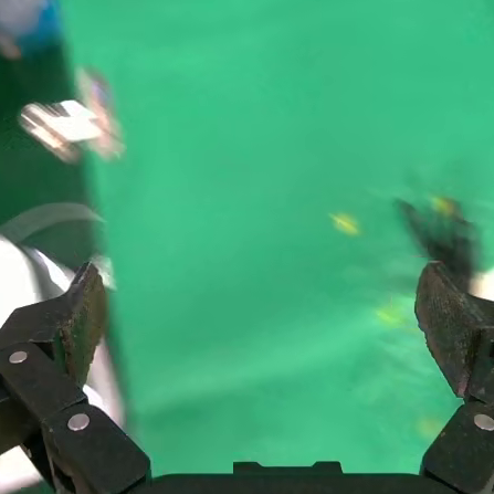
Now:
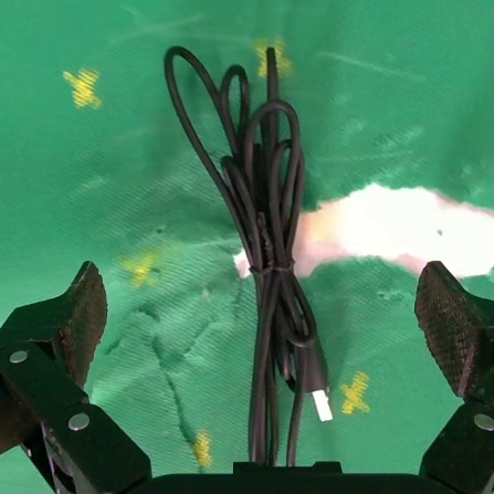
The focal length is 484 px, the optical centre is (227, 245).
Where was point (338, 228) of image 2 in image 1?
[491, 286]
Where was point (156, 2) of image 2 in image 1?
[375, 174]
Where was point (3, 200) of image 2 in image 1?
[294, 277]
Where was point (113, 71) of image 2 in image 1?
[354, 208]
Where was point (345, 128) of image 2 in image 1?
[486, 232]
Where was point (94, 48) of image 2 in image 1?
[343, 197]
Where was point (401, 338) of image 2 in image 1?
out of view
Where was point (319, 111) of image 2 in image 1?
[470, 224]
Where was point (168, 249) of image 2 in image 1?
[392, 301]
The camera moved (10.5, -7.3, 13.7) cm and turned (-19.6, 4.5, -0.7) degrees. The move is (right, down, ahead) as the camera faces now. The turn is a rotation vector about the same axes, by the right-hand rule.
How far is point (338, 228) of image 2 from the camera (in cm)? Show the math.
Match in image 1: (491, 286)
Lens distortion: small
Without the rotation = (491, 286) rotated by (19.6, -4.5, 0.7) degrees = (451, 122)
Disparity in x = 451 - 338 = 113 px
Pixels from centre = 451 - 227 = 224 px
Depth = (focal length * move right - pixels from centre * move ahead) / disparity = (484 * 10.5 - 224 * 13.7) / 113 = (5082 - 3068.8) / 113 = 2013.2 / 113 = 17.8 cm
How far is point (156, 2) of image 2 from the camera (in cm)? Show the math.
Match in image 1: (375, 174)
Lens distortion: small
Without the rotation = (375, 174) rotated by (19.6, -4.5, 0.7) degrees = (351, -6)
Disparity in x = 351 - 156 = 195 px
Pixels from centre = 351 - 227 = 124 px
Depth = (focal length * move right - pixels from centre * move ahead) / disparity = (484 * 10.5 - 124 * 13.7) / 195 = (5082 - 1698.8) / 195 = 3383.2 / 195 = 17.3 cm
